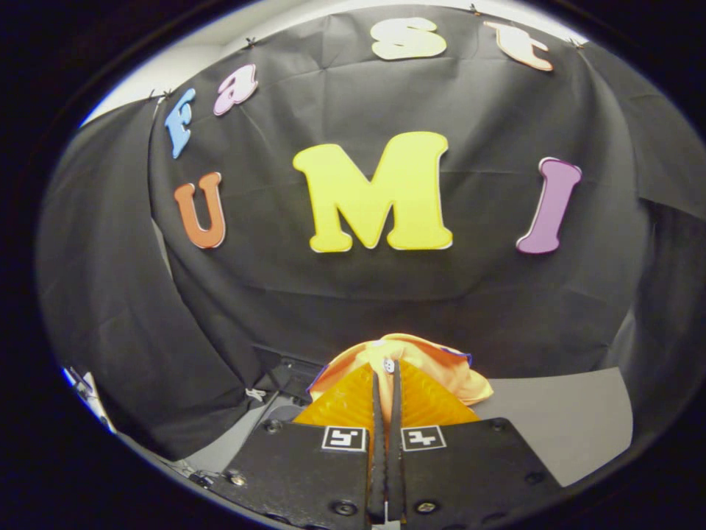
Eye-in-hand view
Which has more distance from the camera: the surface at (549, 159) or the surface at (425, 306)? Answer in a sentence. Given the surface at (425, 306) and the surface at (549, 159), the farther one from the lens is the surface at (425, 306).
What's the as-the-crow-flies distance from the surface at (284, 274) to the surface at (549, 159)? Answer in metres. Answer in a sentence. The Euclidean distance from the surface at (284, 274) to the surface at (549, 159) measures 0.810 metres.
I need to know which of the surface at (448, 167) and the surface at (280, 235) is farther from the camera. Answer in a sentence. Of the surface at (448, 167) and the surface at (280, 235), the one sitting further away is the surface at (280, 235).
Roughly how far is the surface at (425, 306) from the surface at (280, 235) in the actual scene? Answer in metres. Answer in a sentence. From the surface at (425, 306) to the surface at (280, 235) it is 0.465 metres.
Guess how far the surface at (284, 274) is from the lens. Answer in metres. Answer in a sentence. Relative to the camera, the surface at (284, 274) sits at a depth of 0.708 metres.
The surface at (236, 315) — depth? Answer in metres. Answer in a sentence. The surface at (236, 315) lies at roughly 0.911 metres from the camera.
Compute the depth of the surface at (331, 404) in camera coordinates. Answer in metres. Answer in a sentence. The camera is separated from the surface at (331, 404) by 0.090 metres.
